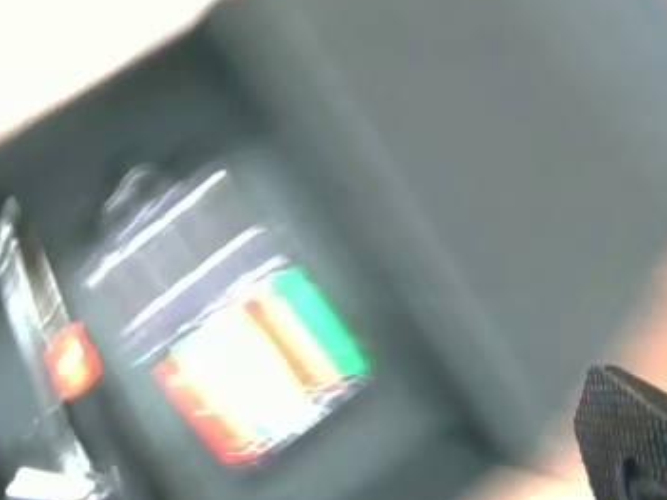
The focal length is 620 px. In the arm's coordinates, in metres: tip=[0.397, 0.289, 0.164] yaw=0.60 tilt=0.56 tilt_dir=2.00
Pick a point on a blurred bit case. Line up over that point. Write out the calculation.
Blurred bit case: at (240, 331)
Where the gripper would land: (239, 296)
Offset right in the picture ≈ 0.001 m
Offset up in the picture ≈ -0.015 m
Picture right, in the arm's axes = (cos(yaw), sin(yaw)) = (cos(0.60), sin(0.60)) = (0.825, 0.565)
Picture up, in the arm's axes = (-sin(yaw), cos(yaw)) = (-0.565, 0.825)
Move = offset right × picture right + offset up × picture up = 0.001 × (0.825, 0.565) + (-0.015) × (-0.565, 0.825) = (0.009, -0.012) m
Target = tip + move = (0.397, 0.289) + (0.009, -0.012) = (0.406, 0.277) m
Distance to move = √(0.009² + (-0.012)²) = 0.015 m
Lined up to begin with (within 0.02 m)? 0.015 < 0.02, so yes
